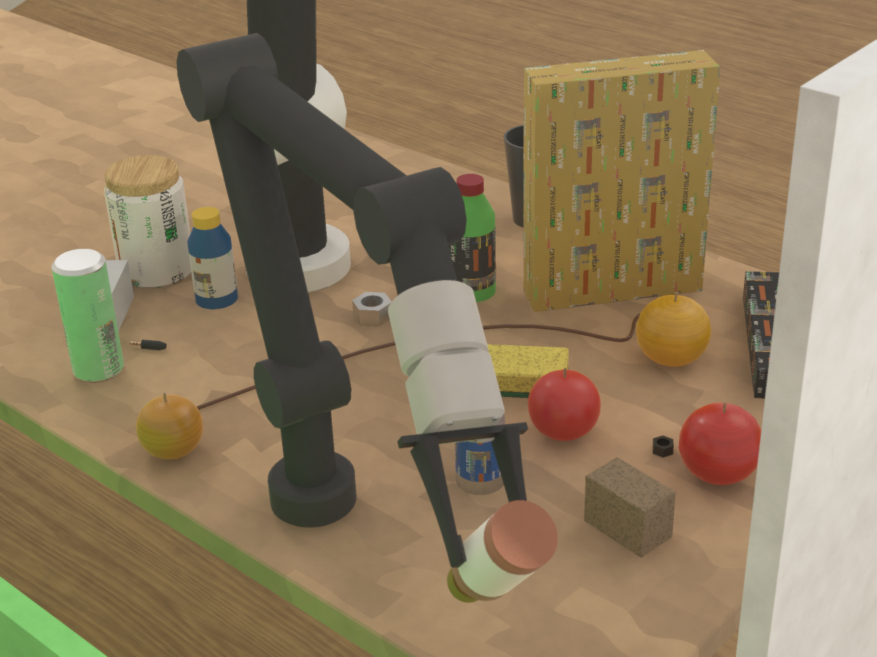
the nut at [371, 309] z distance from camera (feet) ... 5.0
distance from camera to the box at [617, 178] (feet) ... 4.8
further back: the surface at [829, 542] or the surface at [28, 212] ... surface at [28, 212]
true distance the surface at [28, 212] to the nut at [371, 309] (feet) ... 1.8
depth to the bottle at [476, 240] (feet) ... 5.0
